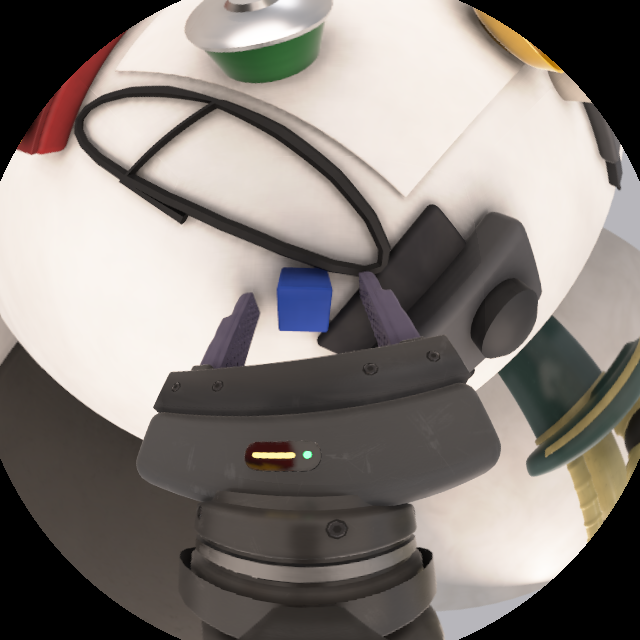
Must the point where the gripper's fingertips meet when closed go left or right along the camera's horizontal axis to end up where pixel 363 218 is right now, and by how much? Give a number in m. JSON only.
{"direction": "right", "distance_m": 0.038}

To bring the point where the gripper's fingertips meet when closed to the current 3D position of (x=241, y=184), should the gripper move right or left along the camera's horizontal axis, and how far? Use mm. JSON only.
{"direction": "left", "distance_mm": 41}

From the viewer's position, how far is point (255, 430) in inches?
1.89

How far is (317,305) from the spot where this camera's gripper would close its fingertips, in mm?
25

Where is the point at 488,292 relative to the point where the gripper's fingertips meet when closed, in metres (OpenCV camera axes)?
(0.134, -0.001, -0.032)

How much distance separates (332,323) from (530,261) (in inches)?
7.12

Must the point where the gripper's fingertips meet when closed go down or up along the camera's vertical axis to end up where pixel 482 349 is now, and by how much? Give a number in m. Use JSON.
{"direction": "down", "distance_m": 0.042}

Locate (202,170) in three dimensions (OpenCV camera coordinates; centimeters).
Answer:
(-7.8, -10.0, 9.9)

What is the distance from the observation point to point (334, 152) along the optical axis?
10.3cm

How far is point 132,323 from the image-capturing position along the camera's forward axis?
165mm

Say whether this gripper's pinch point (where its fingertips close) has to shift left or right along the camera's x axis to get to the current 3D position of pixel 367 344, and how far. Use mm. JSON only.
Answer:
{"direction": "right", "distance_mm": 52}

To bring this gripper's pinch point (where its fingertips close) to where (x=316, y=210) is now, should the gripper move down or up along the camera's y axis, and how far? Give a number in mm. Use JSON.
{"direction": "up", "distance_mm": 53}

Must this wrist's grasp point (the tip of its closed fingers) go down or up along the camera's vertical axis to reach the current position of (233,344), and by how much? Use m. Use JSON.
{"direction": "down", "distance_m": 0.032}

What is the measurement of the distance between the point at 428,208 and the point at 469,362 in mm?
146

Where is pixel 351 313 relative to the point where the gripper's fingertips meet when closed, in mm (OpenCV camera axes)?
(34, 14, 12)

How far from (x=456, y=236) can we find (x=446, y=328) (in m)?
0.071

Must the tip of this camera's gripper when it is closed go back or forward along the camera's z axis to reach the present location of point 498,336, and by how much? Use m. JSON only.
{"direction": "back", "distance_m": 0.038}

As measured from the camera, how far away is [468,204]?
12.1 cm

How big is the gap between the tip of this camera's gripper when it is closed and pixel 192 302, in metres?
0.101

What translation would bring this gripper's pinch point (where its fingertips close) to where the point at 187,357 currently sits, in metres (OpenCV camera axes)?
(-0.136, 0.060, 0.046)
